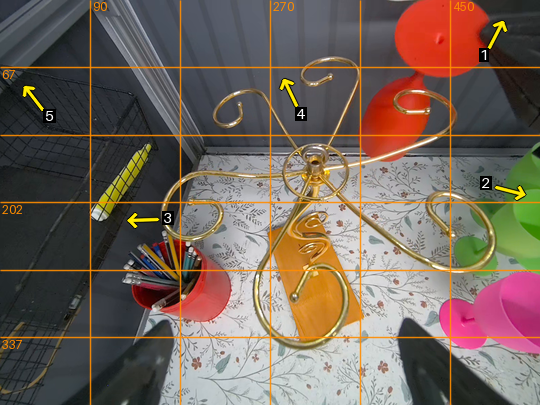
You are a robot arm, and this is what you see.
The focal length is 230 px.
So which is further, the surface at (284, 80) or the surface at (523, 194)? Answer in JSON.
{"value": "surface at (284, 80)"}

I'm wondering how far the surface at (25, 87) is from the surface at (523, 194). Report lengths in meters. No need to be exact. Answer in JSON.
{"value_m": 0.69}

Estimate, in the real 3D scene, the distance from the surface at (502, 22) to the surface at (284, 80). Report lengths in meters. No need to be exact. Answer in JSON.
{"value_m": 0.38}

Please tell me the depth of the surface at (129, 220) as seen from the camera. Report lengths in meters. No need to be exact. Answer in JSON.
{"value_m": 0.49}

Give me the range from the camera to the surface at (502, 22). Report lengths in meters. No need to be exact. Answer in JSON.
{"value_m": 0.17}

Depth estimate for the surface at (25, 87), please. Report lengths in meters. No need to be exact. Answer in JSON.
{"value_m": 0.31}

